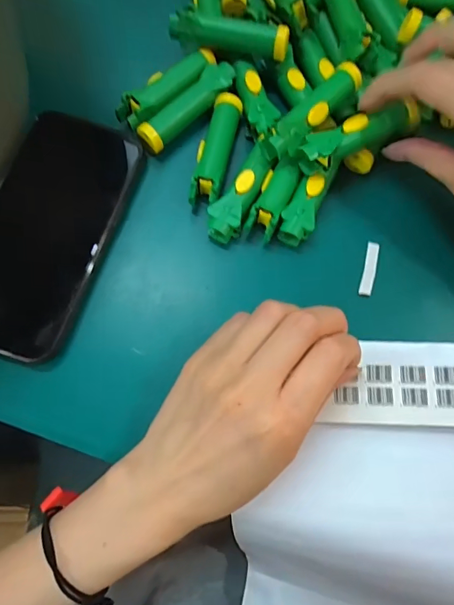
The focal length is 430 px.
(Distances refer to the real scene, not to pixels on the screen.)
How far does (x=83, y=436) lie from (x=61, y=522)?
0.165ft

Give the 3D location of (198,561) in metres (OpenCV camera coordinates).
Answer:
(-0.022, 0.202, 0.334)

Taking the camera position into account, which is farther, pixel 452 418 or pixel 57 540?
pixel 452 418

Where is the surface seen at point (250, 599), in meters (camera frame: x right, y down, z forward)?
(0.017, 0.214, 0.307)

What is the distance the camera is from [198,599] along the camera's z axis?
1.057ft

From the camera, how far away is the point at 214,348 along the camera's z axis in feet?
0.71

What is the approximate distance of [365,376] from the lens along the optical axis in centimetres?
25.4

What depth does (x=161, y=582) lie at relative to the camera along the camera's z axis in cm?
33.1

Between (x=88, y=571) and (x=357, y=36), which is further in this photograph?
(x=357, y=36)

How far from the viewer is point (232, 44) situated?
298mm

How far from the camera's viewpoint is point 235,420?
19.2cm

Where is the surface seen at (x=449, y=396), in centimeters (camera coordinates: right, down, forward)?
(13.0, 5.5, 25.0)

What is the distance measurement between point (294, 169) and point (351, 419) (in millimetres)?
161

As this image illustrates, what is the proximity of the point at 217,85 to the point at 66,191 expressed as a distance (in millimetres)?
131

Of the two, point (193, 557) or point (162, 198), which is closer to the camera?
point (162, 198)

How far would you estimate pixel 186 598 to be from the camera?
0.33 meters

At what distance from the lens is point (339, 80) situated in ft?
0.92

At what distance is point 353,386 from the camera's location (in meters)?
0.25

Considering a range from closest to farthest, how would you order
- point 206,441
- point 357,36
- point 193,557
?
point 206,441, point 357,36, point 193,557

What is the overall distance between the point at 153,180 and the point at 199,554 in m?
0.29

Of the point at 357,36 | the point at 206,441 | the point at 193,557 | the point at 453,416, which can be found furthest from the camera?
the point at 193,557

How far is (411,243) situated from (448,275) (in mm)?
34

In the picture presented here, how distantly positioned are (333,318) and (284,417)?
6.0 centimetres
